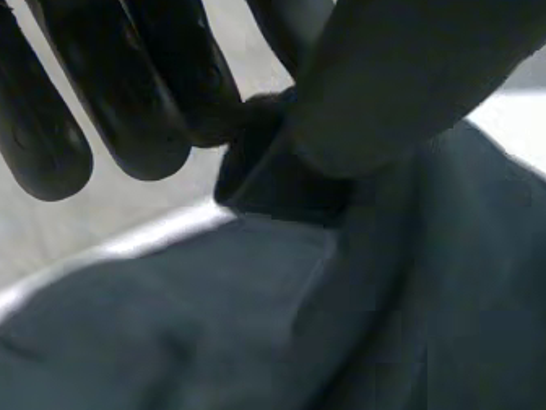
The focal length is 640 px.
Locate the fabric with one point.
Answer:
(431, 360)

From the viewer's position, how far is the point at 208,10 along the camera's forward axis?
780mm

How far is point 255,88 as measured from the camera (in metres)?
0.835

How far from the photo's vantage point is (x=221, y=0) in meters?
0.790

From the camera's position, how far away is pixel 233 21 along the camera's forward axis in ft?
2.637

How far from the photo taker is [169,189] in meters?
0.768
